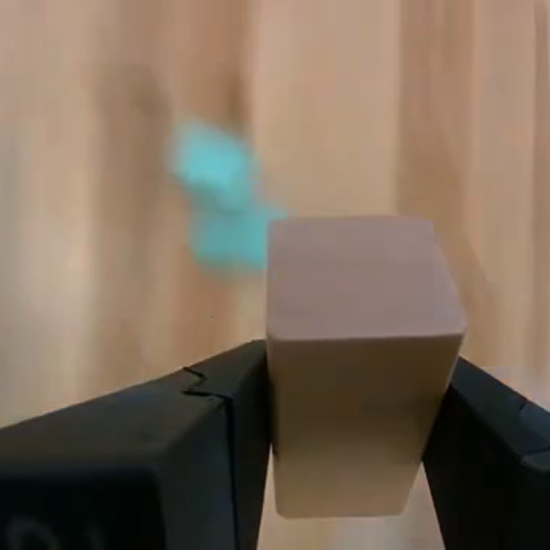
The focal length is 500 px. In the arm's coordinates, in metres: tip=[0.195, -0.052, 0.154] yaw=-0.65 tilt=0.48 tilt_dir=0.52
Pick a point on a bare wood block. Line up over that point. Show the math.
Bare wood block: at (362, 344)
Spot straight below the gripper: (338, 366)
Error right in the picture ≈ -0.006 m (measured parallel to the ground, though from here the point appears right of the landing spot)
Error up in the picture ≈ 0.006 m
Picture right, in the arm's axes = (cos(yaw), sin(yaw)) = (cos(-0.65), sin(-0.65)) = (0.796, -0.605)
Picture up, in the arm's axes = (-sin(yaw), cos(yaw)) = (0.605, 0.796)
Move = error right × picture right + error up × picture up = -0.006 × (0.796, -0.605) + 0.006 × (0.605, 0.796) = (-0.001, 0.008) m
Target = tip + move = (0.195, -0.052) + (-0.001, 0.008) = (0.194, -0.044) m
Distance to move = √((-0.001)² + 0.008²) = 0.008 m
Lined up already (within 0.02 m)? 0.008 < 0.02, so yes
